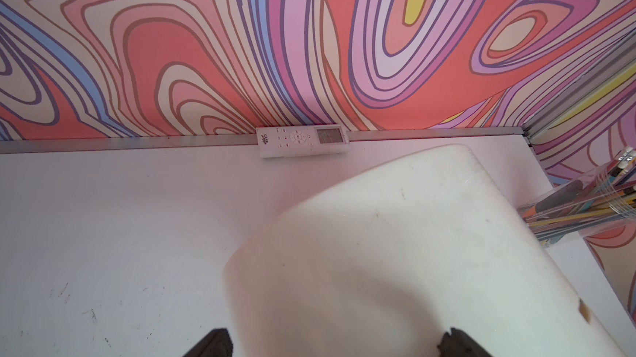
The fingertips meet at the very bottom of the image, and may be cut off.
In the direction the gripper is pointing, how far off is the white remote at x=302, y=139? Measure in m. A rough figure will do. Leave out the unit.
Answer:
0.35
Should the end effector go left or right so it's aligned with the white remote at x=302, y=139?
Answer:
left
